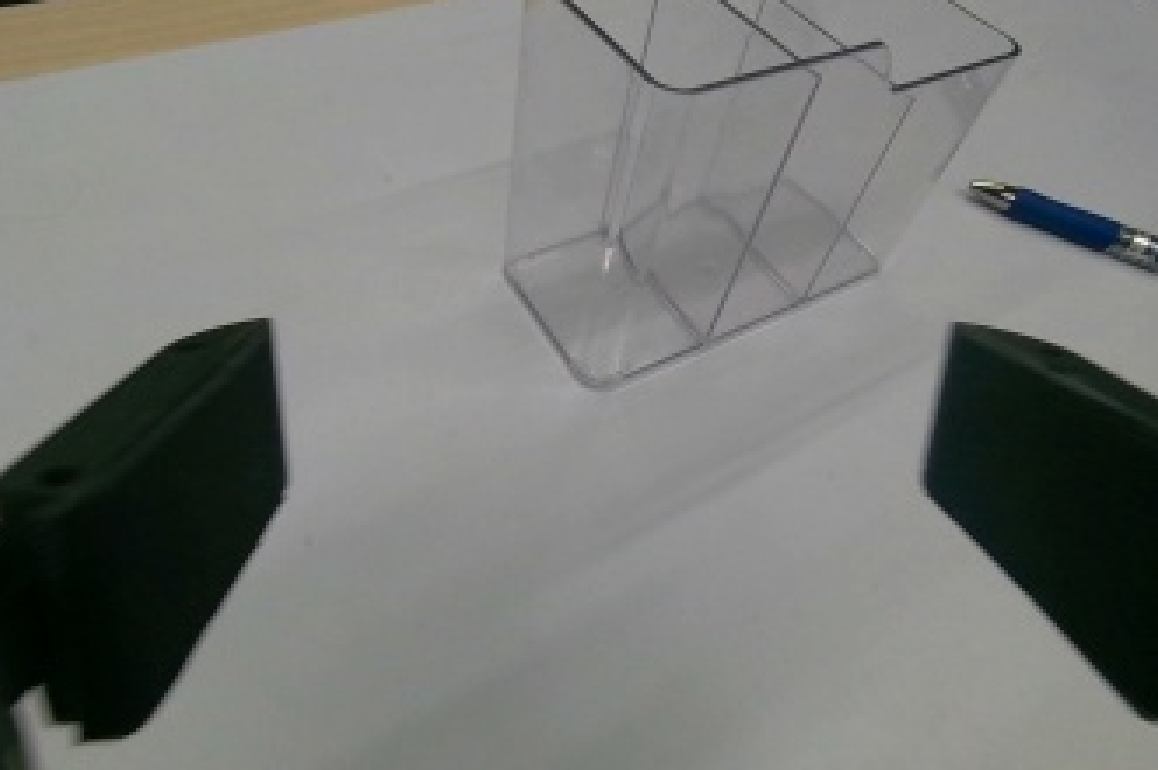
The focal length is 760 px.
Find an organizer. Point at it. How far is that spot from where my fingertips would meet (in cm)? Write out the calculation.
Where the fingertips would meet: at (621, 401), depth ≈ 11.4 cm
Organizer: at (760, 78), depth ≈ 15.5 cm
Ahead = object depth - fingertip depth = 15.5 - 11.4 = 4.1 cm
Right of the fingertips ≈ 3.2 cm
Down from the fingertips ≈ -6.3 cm
Distance = √(ahead² + right² + down²) = √(4.1² + 3.2² + (-6.3)²) = 8.2 cm
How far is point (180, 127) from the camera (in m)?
0.281
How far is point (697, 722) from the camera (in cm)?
17.2
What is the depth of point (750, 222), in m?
0.197
